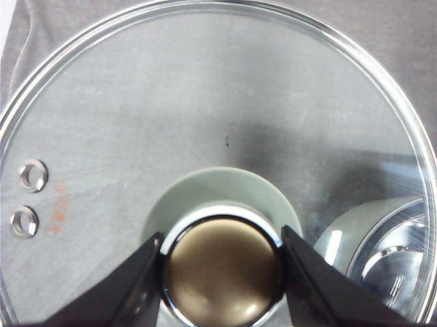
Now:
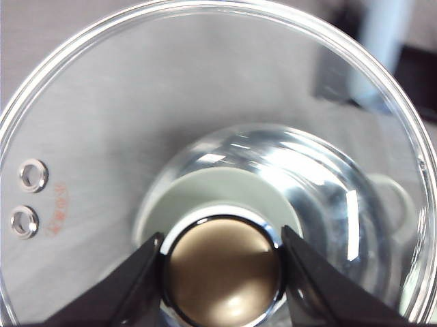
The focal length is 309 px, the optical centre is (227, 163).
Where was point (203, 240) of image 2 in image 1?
moved
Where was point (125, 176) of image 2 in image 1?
[289, 190]
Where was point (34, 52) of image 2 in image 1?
[238, 52]
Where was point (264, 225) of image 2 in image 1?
moved
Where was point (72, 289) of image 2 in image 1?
hidden
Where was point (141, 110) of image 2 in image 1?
[319, 133]
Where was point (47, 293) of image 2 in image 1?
hidden
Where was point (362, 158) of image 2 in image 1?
out of view
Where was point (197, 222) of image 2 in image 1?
moved
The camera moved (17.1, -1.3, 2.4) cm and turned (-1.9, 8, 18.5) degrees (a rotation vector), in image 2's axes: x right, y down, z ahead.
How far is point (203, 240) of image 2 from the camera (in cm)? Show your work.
Same point in image 1: it moved, so can't triangulate
Depth ≈ 9.5 cm
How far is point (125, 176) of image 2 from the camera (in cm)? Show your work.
Same point in image 1: (289, 190)
Lens distortion: small
Without the rotation = (289, 190) rotated by (1.9, -8, -18.5) degrees = (249, 166)
Shift in x = 249 - 125 = 124 px
Pixels from centre = 249 - 227 = 22 px
Depth = (focal length × move right - pixels from centre × move ahead) / shift = (309 × 17.1 - 22 × 2.4) / 124 = (5283.9 - 52.8) / 124 = 5231.1 / 124 = 42.2 cm
